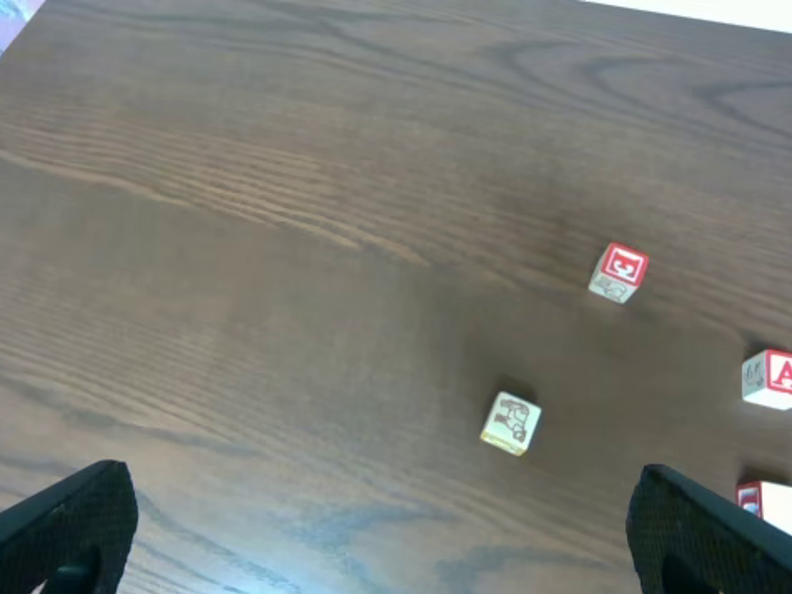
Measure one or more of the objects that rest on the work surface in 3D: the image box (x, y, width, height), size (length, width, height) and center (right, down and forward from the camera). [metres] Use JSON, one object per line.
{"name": "white letter block", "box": [481, 393, 60, 63], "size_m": [0.034, 0.030, 0.031], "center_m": [0.078, 0.090, 0.377]}
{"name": "white letter block", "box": [589, 243, 60, 60], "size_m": [0.032, 0.032, 0.031], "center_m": [0.170, -0.016, 0.423]}

